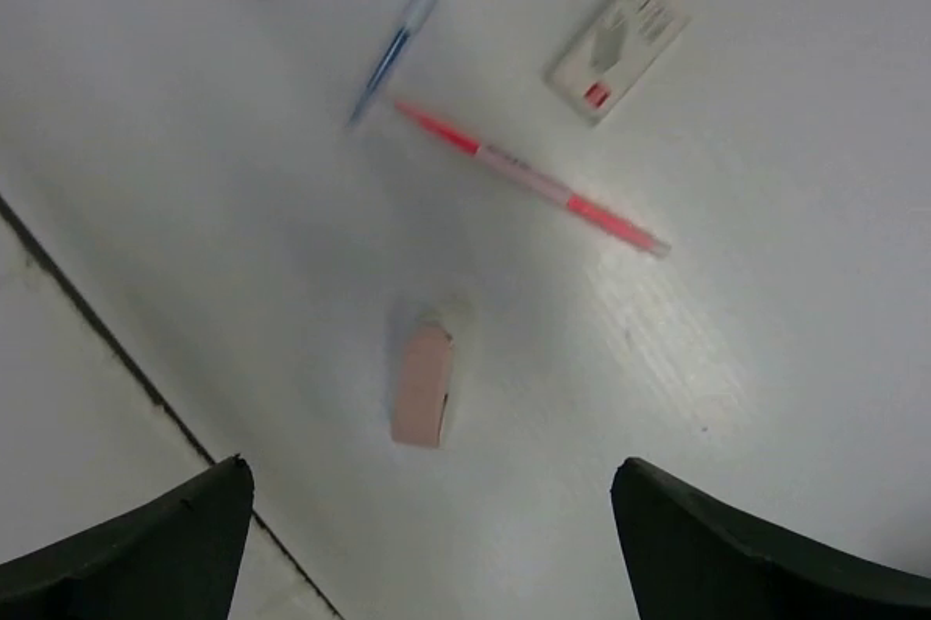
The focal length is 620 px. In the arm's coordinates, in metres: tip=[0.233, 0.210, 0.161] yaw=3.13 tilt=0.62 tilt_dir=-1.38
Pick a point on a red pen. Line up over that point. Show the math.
Red pen: pixel (492, 156)
Where the gripper would land: (481, 342)
Offset right in the picture ≈ 0.004 m
Offset up in the picture ≈ 0.090 m
Picture right, in the arm's axes = (cos(yaw), sin(yaw)) = (cos(3.13), sin(3.13)) = (-1.000, 0.012)
Picture up, in the arm's axes = (-sin(yaw), cos(yaw)) = (-0.012, -1.000)
Move = offset right × picture right + offset up × picture up = 0.004 × (-1.000, 0.012) + 0.090 × (-0.012, -1.000) = (-0.005, -0.090) m
New position = tip + move = (0.233, 0.210) + (-0.005, -0.090) = (0.228, 0.120) m
Distance to move = √((-0.005)² + (-0.090)²) = 0.090 m
Lined up before the move (within 0.02 m)? 0.090 ≥ 0.02, so no
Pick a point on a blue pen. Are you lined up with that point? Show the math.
Blue pen: pixel (389, 58)
Where the gripper would land: (481, 342)
Offset right in the picture ≈ -0.044 m
Offset up in the picture ≈ 0.134 m
Picture right, in the arm's axes = (cos(yaw), sin(yaw)) = (cos(3.13), sin(3.13)) = (-1.000, 0.012)
Picture up, in the arm's axes = (-sin(yaw), cos(yaw)) = (-0.012, -1.000)
Move = offset right × picture right + offset up × picture up = -0.044 × (-1.000, 0.012) + 0.134 × (-0.012, -1.000) = (0.042, -0.135) m
New position = tip + move = (0.233, 0.210) + (0.042, -0.135) = (0.275, 0.075) m
Distance to move = √(0.042² + (-0.135)²) = 0.141 m
Lined up (within 0.02 m)? 0.141 ≥ 0.02, so no
